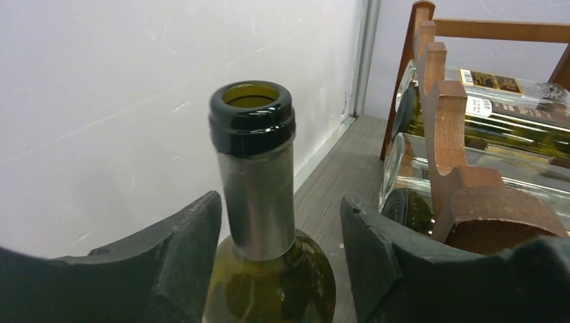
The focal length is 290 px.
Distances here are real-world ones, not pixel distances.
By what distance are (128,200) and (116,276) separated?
20.5 cm

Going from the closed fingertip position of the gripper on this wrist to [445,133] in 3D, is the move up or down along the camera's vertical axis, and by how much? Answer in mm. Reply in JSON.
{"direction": "up", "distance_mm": 35}

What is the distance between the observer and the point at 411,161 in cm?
24.7

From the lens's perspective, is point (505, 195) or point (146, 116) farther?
point (146, 116)

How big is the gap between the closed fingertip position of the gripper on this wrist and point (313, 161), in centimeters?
41.5

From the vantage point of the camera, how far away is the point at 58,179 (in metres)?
0.190

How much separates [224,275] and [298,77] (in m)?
0.359

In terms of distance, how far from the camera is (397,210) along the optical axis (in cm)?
19.0

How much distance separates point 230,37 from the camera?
0.955 feet

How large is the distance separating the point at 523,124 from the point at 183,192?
1.129ft

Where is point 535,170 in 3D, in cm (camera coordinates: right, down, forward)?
(20.9, 0.6, 24.0)

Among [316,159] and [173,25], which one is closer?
[173,25]

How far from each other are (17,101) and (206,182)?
0.182 metres

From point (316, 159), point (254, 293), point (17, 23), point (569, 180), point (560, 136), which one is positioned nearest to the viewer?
point (254, 293)

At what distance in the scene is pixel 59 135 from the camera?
0.603ft

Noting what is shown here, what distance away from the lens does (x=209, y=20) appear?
0.263m

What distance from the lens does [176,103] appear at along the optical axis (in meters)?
0.257

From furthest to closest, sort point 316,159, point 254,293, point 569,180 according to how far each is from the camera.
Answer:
point 316,159 → point 569,180 → point 254,293

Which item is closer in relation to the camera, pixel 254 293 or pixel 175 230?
pixel 175 230

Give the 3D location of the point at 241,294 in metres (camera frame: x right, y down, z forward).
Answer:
(-0.019, 0.059, 0.130)

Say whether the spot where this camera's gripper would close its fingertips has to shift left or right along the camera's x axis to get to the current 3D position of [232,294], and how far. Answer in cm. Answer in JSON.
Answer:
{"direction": "left", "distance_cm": 2.2}

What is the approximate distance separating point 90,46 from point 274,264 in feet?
0.587

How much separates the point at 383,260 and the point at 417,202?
0.123 metres

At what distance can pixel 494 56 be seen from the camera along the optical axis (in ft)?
1.801

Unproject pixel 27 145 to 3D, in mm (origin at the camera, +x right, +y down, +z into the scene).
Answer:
(-153, -11, 170)

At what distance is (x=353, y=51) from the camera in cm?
62.0

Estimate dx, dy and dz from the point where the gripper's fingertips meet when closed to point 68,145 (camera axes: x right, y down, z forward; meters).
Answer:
(-0.140, -0.030, 0.040)
